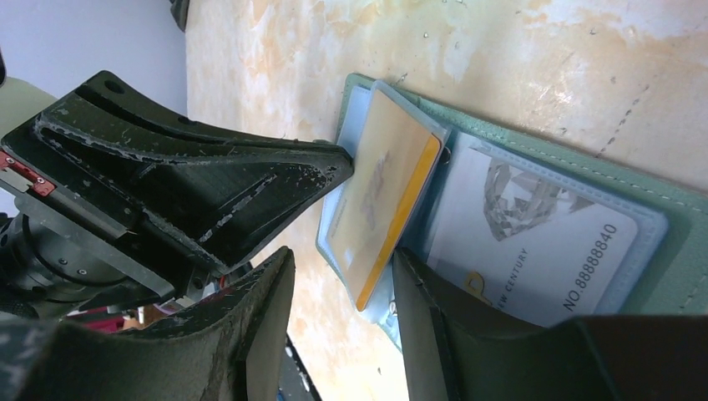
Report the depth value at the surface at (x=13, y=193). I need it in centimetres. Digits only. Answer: 12.9
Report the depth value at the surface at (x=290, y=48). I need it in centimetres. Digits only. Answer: 24.2
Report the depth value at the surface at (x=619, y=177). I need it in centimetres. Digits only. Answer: 8.9
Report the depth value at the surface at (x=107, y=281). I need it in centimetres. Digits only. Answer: 17.8
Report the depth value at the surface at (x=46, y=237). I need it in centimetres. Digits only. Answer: 16.0
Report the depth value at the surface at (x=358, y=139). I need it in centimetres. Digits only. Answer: 17.3
